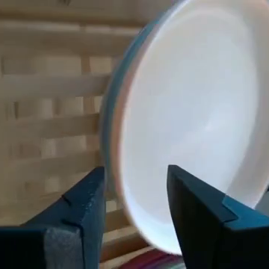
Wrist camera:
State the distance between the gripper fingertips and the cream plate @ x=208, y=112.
Approximately 10.4 centimeters
